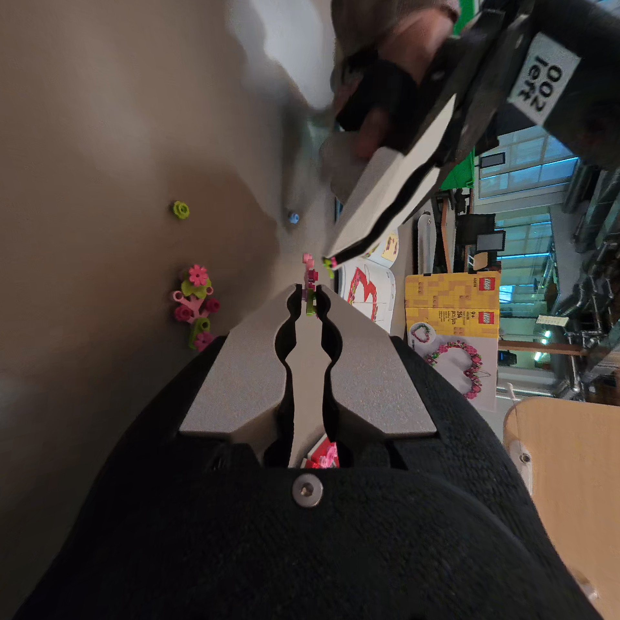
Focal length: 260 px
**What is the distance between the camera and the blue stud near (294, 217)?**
19.0 cm

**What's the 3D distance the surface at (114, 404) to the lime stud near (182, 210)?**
8.8 cm

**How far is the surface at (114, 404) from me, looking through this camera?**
10.3 cm

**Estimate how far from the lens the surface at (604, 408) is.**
33.6 cm

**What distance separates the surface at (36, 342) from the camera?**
8.4 cm

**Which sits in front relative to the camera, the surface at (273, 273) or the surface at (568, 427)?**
the surface at (273, 273)

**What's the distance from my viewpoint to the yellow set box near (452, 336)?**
44.9 cm

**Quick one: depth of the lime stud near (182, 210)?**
12.2 cm

